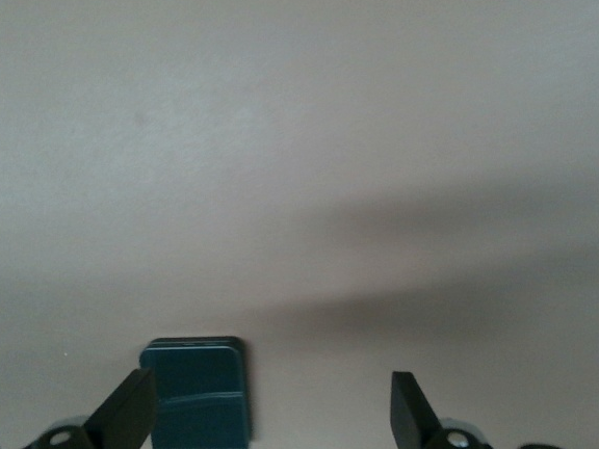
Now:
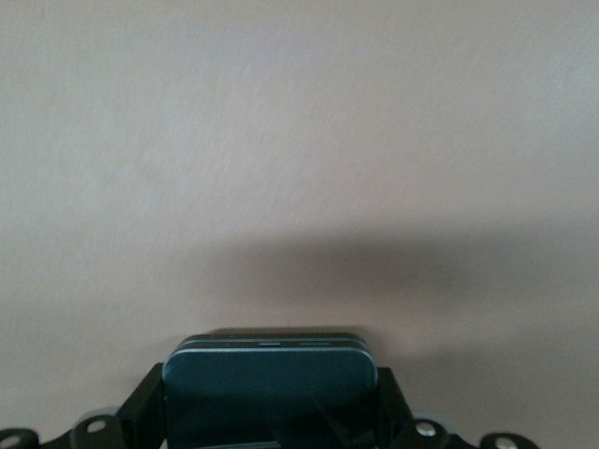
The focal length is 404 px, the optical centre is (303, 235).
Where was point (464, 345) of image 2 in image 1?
[320, 313]
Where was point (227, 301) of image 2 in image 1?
[184, 292]
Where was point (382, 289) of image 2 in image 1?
[270, 283]
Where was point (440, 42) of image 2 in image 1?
[295, 139]
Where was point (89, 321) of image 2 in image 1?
[109, 304]
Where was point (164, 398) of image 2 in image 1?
on the gripper
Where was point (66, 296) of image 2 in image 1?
[95, 291]
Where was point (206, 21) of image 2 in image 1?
[159, 133]
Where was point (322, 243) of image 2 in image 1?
[234, 258]
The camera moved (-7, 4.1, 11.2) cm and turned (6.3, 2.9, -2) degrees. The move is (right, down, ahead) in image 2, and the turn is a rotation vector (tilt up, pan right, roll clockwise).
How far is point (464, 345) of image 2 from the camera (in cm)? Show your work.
Match in image 1: (320, 313)
Lens distortion: small
Corrected for the turn = (320, 313) rotated by (-6.3, -2.9, 2) degrees = (296, 360)
Shift in x = 296 - 464 = -168 px
Pixels from centre = 296 - 303 = -7 px
Depth = (focal length × move right - pixels from centre × move ahead) / shift = (404 × (-7) - (-7) × 11.2) / (-168) = (-2828 - (-78.4)) / (-168) = -2749.6 / (-168) = 16.4 cm
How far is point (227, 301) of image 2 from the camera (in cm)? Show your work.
Match in image 1: (184, 292)
Lens distortion: small
Corrected for the turn = (184, 292) rotated by (-6.3, -2.9, 2) degrees = (156, 335)
Shift in x = 156 - 227 = -71 px
Pixels from centre = 156 - 303 = -147 px
Depth = (focal length × move right - pixels from centre × move ahead) / shift = (404 × (-7) - (-147) × 11.2) / (-71) = (-2828 - (-1646.4)) / (-71) = -1181.6 / (-71) = 16.6 cm
